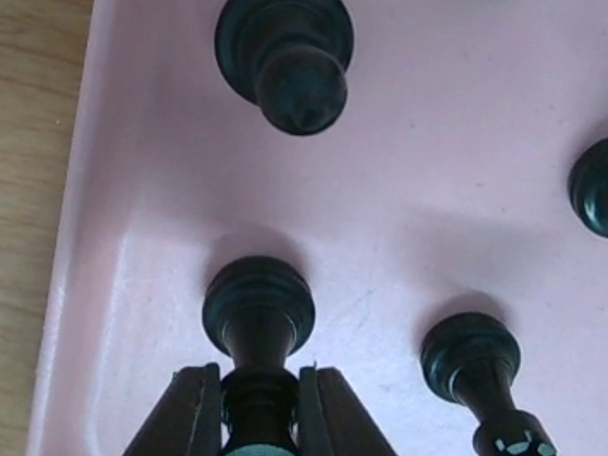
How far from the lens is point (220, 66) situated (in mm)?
95

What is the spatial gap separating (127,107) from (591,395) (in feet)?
0.344

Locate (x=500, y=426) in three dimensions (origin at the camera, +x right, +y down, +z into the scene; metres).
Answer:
(0.030, 0.030, 0.107)

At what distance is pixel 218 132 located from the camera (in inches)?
4.04

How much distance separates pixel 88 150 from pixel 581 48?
0.247 feet

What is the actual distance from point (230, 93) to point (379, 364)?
0.059 m

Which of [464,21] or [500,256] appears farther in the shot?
[500,256]

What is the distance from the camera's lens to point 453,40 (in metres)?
0.100

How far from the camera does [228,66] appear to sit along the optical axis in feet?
0.307

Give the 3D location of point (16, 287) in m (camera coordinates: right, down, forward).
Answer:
(-0.050, 0.010, 0.115)

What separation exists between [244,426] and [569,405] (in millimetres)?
79

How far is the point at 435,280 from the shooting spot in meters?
0.121

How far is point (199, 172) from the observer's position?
0.105 m

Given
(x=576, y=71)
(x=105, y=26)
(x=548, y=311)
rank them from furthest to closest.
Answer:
(x=548, y=311)
(x=576, y=71)
(x=105, y=26)

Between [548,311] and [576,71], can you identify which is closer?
[576,71]

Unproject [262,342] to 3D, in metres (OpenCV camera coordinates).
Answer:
(-0.006, 0.017, 0.104)

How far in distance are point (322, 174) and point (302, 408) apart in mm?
39

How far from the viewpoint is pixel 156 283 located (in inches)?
4.50

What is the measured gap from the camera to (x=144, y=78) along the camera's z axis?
96 millimetres

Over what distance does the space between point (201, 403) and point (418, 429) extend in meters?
0.069

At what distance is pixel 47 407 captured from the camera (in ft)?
0.361

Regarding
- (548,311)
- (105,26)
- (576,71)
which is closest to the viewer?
(105,26)

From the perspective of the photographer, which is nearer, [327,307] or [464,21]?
[464,21]
